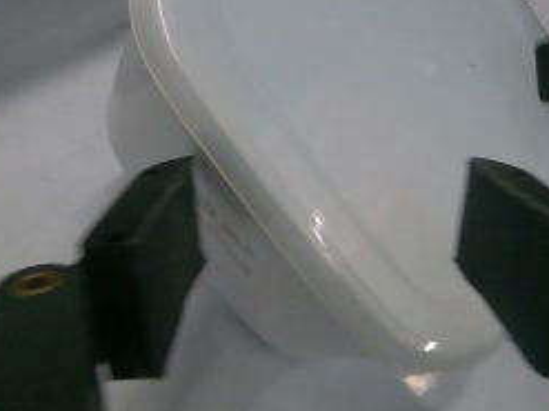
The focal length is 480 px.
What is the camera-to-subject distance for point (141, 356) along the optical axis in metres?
0.076

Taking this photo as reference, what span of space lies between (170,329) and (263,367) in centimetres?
6.5

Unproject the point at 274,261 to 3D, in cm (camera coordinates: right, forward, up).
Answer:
(0.0, 10.3, -1.2)

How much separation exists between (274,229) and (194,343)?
0.062m

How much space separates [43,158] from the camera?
0.156m

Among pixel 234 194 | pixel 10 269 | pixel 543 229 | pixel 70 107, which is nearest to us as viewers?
pixel 543 229

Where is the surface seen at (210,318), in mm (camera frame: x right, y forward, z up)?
(-19, 144, -34)

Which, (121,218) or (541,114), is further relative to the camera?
(541,114)

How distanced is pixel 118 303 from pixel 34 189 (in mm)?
93

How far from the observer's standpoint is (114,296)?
74 millimetres

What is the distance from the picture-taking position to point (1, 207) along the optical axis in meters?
0.144

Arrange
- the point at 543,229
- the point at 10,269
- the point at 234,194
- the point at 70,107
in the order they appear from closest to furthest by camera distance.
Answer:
the point at 543,229 < the point at 234,194 < the point at 10,269 < the point at 70,107

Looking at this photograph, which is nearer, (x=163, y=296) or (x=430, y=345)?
(x=163, y=296)

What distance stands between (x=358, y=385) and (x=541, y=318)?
0.262ft

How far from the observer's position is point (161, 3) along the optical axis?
97 millimetres

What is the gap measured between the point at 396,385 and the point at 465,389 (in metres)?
0.025

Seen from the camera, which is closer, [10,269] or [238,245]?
[238,245]

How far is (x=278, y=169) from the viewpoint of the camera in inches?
3.77

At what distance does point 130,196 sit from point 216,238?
33 mm

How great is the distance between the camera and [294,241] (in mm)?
93

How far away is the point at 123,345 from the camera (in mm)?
76

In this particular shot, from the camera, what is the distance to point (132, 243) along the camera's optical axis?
0.073m

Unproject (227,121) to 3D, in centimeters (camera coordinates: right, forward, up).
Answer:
(-0.9, 9.5, 1.6)
